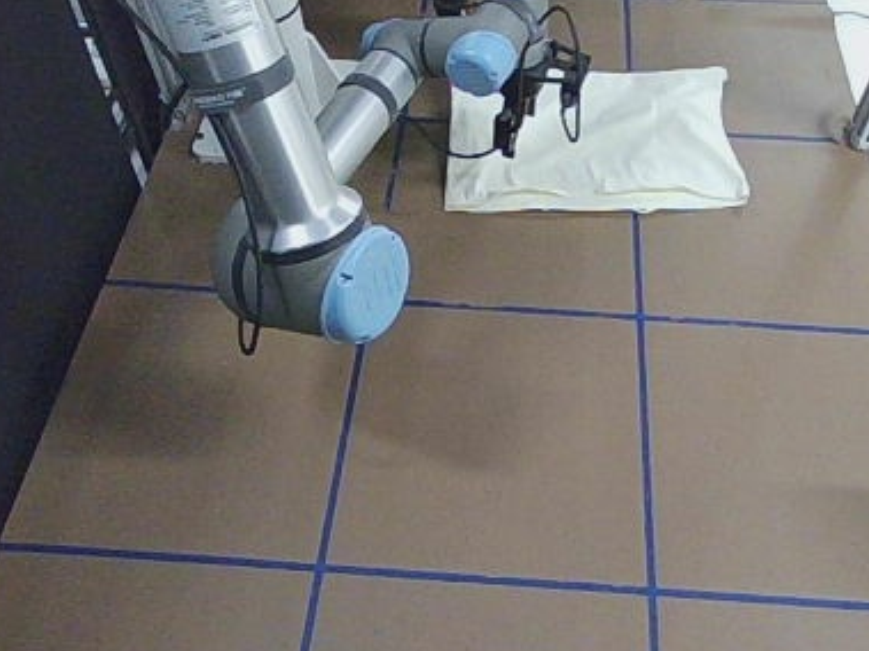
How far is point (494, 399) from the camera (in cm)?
115.1
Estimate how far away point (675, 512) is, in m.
1.057
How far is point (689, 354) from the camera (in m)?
1.193
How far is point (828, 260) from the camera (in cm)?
130.0
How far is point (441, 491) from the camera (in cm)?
107.5
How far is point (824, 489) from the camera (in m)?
1.083
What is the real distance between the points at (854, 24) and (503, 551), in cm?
142.2
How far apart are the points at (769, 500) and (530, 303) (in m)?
0.426
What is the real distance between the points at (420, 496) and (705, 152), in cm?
75.3
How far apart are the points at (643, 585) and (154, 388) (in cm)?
69.5
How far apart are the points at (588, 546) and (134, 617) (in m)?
0.541
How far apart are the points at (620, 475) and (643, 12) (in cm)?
99.5
